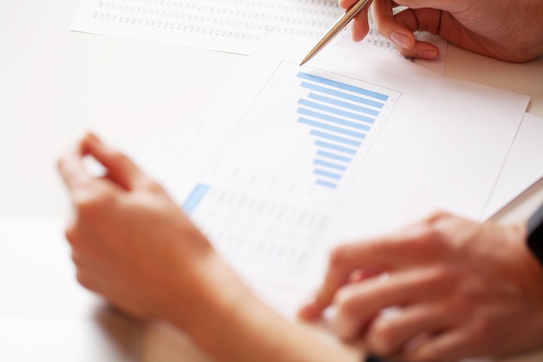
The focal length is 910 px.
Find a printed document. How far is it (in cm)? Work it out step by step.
Location: (337, 159)
Edges: (179, 200), (527, 102)
Apparent span = sqrt((527 - 179)^2 + (200 - 102)^2) = 362 px
Physical span: about 22.0 cm
Depth = focal length * physical span / apparent span = 910 * 22.0 / 362 = 55.3 cm
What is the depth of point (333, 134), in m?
0.57
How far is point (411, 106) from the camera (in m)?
0.59
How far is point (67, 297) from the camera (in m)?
0.48
